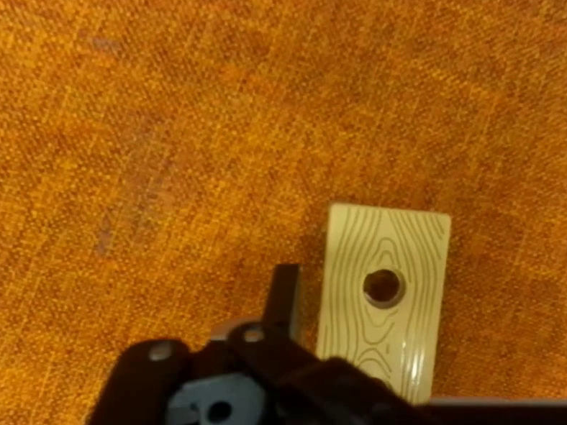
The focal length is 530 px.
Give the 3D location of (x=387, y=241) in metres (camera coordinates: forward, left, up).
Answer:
(0.166, -0.033, -0.009)

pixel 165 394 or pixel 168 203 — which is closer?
pixel 165 394

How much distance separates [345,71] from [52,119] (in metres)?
0.092

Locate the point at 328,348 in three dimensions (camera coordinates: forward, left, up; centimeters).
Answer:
(16.7, -1.5, -4.3)

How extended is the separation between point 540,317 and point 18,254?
17.2cm

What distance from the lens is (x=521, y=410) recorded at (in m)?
0.089

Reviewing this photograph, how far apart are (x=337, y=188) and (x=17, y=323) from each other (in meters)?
0.109

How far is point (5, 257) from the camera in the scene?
0.573 ft

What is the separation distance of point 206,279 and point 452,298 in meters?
0.083

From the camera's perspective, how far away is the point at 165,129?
17.3 cm

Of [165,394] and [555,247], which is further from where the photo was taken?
[555,247]

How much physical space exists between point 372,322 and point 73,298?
95 millimetres

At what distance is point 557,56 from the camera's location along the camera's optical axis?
0.173m

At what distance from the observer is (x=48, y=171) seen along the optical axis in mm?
174

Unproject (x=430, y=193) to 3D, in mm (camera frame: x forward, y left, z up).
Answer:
(175, -50, 7)

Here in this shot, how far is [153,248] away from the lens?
175 millimetres

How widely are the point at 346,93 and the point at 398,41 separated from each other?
0.025m

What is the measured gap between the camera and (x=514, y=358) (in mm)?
176

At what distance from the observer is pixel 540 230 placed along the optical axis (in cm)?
17.5

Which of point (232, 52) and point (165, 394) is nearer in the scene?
point (165, 394)

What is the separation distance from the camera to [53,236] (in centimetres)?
17.4
